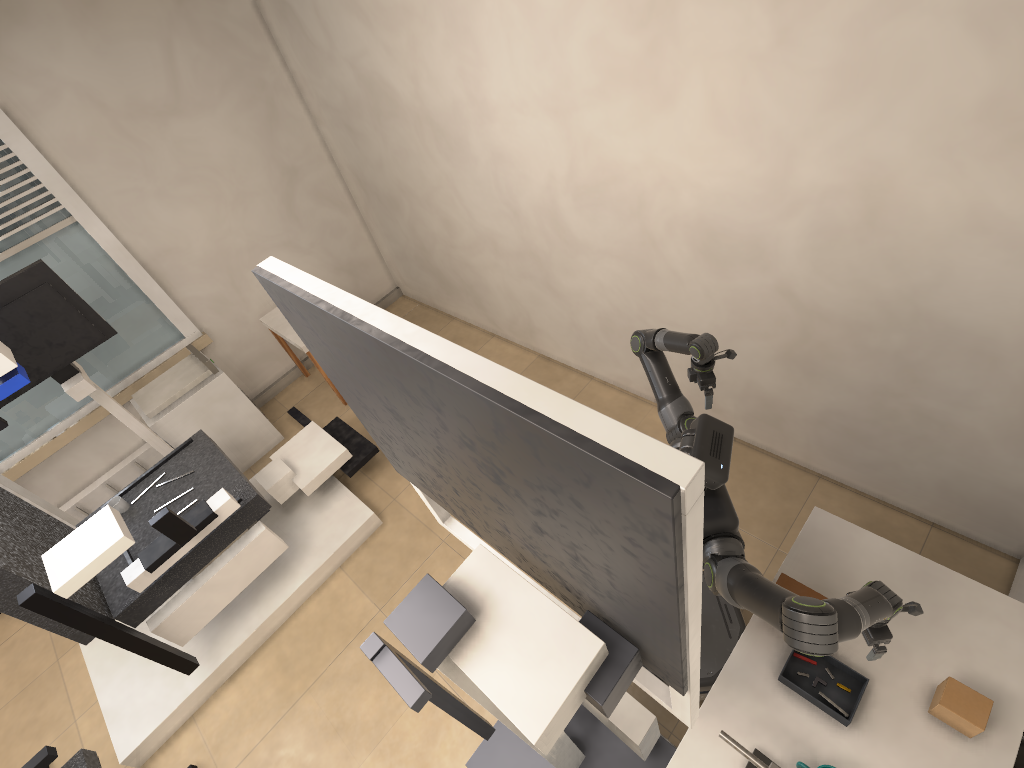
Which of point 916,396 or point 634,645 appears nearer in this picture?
point 634,645

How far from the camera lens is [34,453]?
335.7 cm

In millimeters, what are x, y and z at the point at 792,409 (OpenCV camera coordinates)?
(1410, 128, 2612)

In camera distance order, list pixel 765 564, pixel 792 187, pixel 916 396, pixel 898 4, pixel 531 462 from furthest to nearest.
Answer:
1. pixel 765 564
2. pixel 916 396
3. pixel 792 187
4. pixel 898 4
5. pixel 531 462

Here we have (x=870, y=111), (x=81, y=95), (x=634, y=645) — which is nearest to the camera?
(x=634, y=645)

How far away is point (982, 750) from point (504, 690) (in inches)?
50.56

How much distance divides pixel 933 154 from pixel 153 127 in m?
3.992

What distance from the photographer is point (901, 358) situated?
6.692 feet

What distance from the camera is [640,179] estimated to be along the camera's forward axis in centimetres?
230.1

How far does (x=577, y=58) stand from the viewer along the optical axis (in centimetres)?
211.3

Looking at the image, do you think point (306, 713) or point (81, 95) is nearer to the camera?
point (306, 713)

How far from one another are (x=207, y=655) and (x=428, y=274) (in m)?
3.010

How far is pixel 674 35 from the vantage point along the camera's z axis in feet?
5.924

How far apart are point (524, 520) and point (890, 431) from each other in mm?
2159

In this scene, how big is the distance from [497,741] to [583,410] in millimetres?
2198

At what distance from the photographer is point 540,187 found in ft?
9.062

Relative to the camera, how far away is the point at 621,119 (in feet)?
7.102

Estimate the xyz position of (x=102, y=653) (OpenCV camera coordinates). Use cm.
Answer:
(-235.8, 155.2, 299.1)

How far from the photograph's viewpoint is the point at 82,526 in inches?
81.22

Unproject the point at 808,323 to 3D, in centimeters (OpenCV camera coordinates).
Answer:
(126.5, -25.8, 221.7)

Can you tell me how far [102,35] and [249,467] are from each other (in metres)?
2.803

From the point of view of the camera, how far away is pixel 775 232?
204.1 cm

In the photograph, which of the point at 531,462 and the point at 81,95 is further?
the point at 81,95
